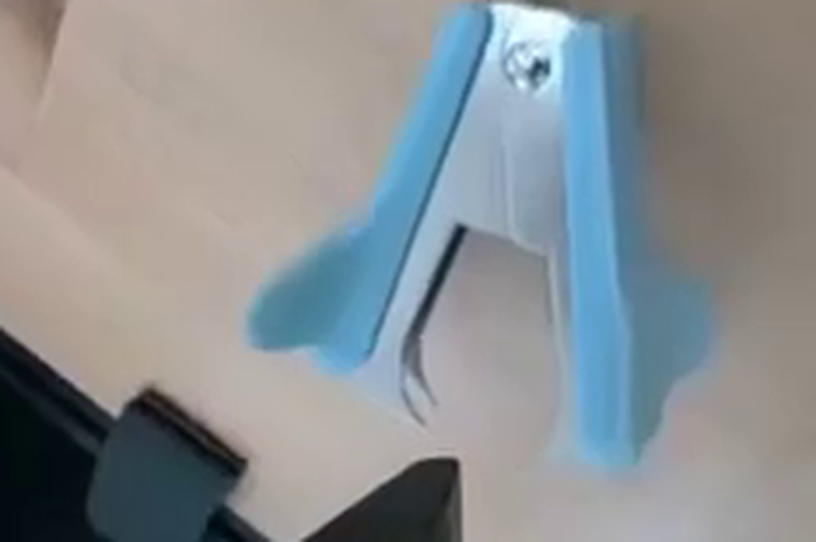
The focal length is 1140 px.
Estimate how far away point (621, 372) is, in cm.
12.4
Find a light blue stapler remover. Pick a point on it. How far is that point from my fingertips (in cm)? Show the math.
Where the fingertips would meet: at (659, 498), depth ~ 10.9 cm
Light blue stapler remover: at (516, 162), depth ~ 12.7 cm
Ahead = object depth - fingertip depth = 12.7 - 10.9 = 1.8 cm
Right of the fingertips ~ -1.4 cm
Down from the fingertips ~ -3.4 cm
Total distance = sqrt(ahead**2 + right**2 + down**2) = sqrt(1.8**2 + (-1.4)**2 + (-3.4)**2) = 4.1 cm
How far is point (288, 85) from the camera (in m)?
0.155
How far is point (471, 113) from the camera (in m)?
0.126
